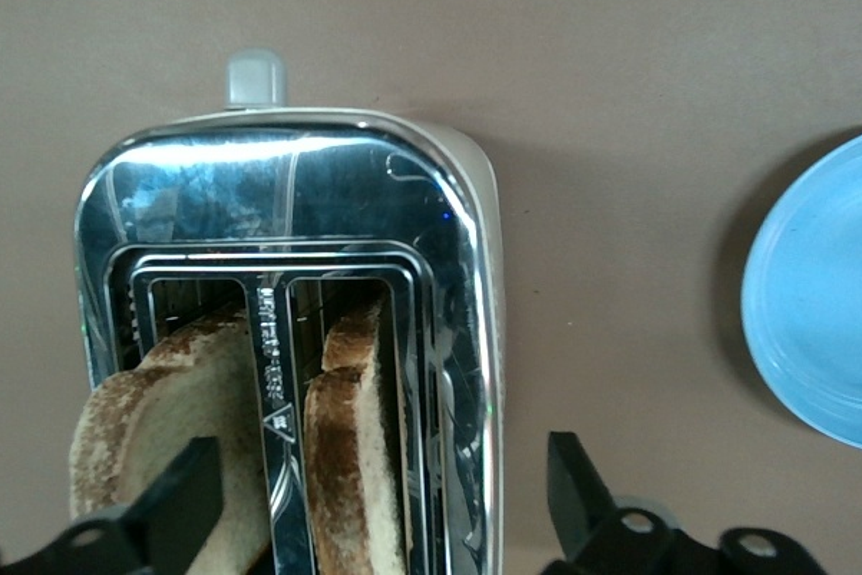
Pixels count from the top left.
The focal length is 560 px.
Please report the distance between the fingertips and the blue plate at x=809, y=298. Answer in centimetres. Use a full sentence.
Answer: The blue plate at x=809, y=298 lies roughly 29.6 cm from the fingertips.
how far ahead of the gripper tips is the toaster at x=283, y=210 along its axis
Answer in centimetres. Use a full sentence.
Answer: The toaster at x=283, y=210 lies ahead of the gripper tips, along the gripper axis, by 2.5 cm.
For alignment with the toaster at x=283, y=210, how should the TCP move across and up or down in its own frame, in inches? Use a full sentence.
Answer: To line the gripper up with the toaster at x=283, y=210 in its own frame, it should move 1.4 in left and 2.7 in up.
